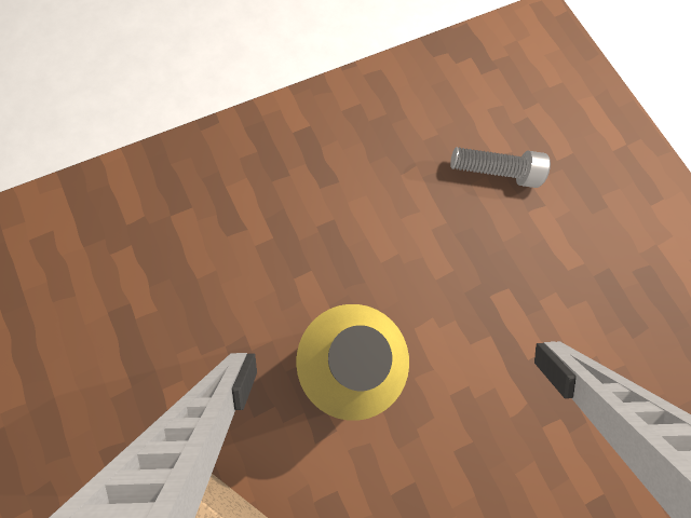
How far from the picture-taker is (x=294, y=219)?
0.366 m

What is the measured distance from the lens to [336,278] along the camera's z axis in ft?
1.162

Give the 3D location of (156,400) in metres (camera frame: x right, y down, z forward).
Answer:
(-0.146, 0.109, 0.321)

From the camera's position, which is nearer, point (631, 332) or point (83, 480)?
point (83, 480)

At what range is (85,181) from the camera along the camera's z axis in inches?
14.33

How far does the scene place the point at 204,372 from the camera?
12.92 inches

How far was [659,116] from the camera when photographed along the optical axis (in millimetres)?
1280

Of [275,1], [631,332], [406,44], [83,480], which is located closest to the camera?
[83,480]

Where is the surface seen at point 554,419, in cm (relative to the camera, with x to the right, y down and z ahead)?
(16.8, 12.9, 33.4)

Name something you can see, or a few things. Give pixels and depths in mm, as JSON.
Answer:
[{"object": "bottle", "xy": [352, 362], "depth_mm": 194}, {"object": "bolt", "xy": [504, 165], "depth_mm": 367}]

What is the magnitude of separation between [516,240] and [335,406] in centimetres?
23.9

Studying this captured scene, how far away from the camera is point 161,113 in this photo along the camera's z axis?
1182 mm

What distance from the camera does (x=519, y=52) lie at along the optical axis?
428mm

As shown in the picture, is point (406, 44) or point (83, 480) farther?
point (406, 44)

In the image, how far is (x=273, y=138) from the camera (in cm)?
38.6

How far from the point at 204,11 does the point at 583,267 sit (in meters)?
1.358

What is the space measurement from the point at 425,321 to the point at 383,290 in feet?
0.141

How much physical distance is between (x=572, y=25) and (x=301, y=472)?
508 millimetres
